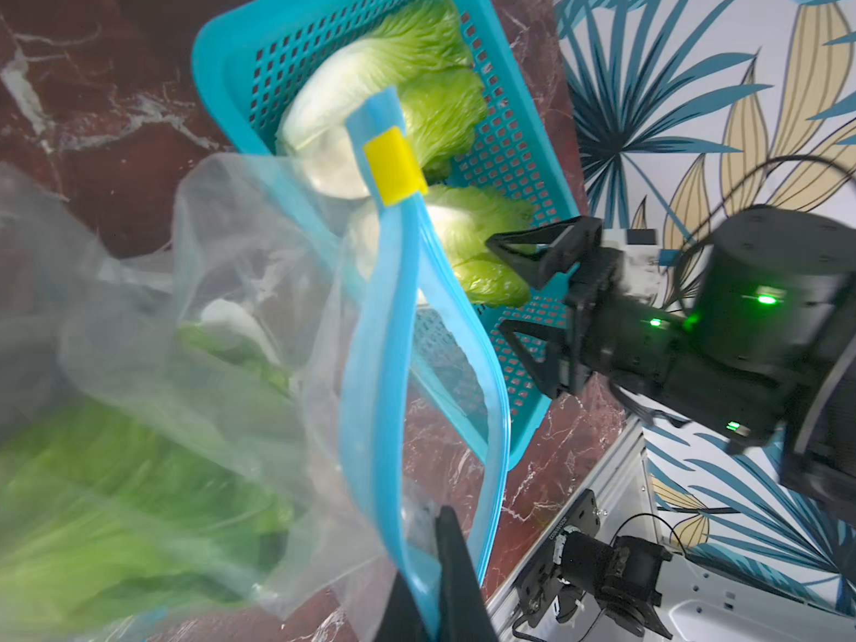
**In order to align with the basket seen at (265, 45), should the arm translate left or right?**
left

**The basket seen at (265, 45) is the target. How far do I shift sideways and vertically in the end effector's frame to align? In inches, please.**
left: 3.8 and up: 4.8

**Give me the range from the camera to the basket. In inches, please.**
8.4

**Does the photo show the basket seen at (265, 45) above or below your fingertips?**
above

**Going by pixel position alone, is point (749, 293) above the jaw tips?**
yes

